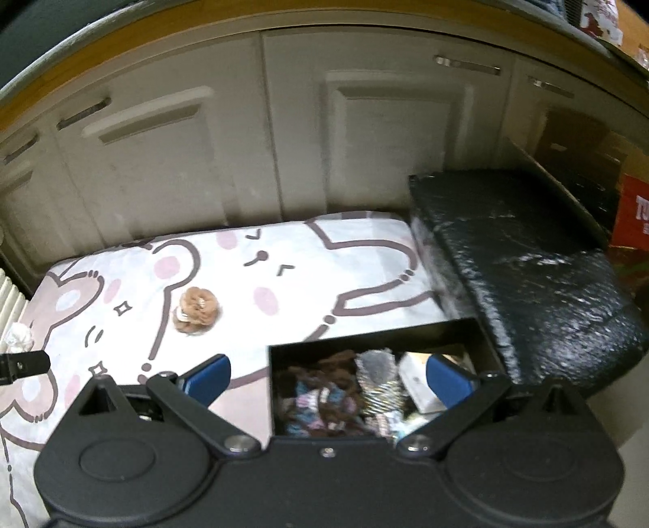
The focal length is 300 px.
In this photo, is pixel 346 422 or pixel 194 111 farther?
pixel 194 111

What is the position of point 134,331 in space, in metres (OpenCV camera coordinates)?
(-0.256, 0.065, 0.330)

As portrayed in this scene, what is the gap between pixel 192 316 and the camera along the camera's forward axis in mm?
316

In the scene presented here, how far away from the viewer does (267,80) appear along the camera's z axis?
1.004 ft

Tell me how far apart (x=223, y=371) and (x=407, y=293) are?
29.2 centimetres

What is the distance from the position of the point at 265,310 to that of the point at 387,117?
11.84 inches

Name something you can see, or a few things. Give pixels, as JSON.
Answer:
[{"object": "black box", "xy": [280, 390]}]

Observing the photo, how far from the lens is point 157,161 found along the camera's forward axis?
1.182 ft

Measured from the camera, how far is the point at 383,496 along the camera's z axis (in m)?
0.042

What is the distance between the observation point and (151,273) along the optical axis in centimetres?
39.6

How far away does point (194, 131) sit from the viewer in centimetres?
34.0

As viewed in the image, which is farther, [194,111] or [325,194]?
[325,194]

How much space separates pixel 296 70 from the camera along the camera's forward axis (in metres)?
0.301

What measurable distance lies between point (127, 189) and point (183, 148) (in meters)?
0.126

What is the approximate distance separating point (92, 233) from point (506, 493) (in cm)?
62.3

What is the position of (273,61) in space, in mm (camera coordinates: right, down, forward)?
(-69, -263, 287)

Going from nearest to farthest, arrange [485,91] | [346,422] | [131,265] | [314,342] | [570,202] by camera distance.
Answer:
1. [346,422]
2. [314,342]
3. [570,202]
4. [485,91]
5. [131,265]

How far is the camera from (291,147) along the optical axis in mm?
383
